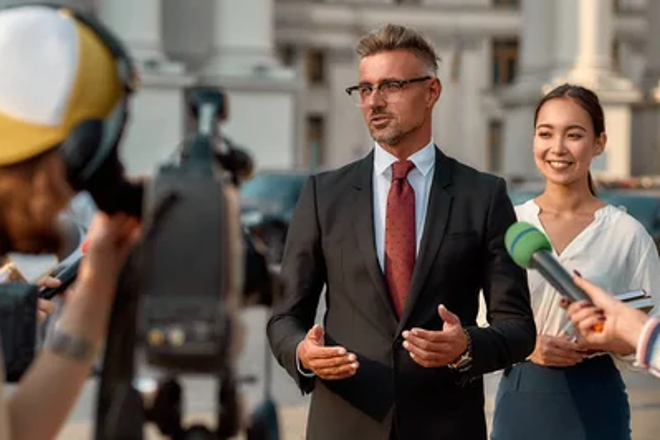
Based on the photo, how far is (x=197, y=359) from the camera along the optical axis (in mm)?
2564

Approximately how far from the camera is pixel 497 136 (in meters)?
69.0

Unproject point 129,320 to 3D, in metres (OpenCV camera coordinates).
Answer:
(-0.33, 0.16, 2.83)

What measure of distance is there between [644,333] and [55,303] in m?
2.21

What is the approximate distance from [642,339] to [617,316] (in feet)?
0.31

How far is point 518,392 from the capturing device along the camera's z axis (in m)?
5.15

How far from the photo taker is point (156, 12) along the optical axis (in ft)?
111

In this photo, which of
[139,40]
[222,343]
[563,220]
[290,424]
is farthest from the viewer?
[139,40]

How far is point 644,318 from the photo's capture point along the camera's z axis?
3.37 m

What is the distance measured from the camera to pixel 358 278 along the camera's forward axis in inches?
177

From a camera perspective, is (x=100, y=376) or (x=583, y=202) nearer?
(x=100, y=376)

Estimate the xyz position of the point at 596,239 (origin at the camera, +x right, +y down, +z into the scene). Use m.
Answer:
(0.82, 0.06, 5.29)

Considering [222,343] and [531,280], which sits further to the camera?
[531,280]

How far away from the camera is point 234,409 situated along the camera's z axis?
9.20 ft

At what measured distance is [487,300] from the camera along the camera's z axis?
4546 mm

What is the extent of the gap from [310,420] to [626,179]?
28.6 metres

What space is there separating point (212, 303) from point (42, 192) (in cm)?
29

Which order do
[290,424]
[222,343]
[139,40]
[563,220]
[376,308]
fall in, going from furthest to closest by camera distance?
[139,40] > [290,424] > [563,220] > [376,308] > [222,343]

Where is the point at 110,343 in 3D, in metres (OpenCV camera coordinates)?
(-0.36, 0.20, 2.88)

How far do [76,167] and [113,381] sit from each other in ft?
1.51

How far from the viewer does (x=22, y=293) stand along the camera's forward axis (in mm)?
3805

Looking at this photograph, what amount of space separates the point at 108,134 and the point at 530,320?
2.13m

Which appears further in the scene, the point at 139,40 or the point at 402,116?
the point at 139,40
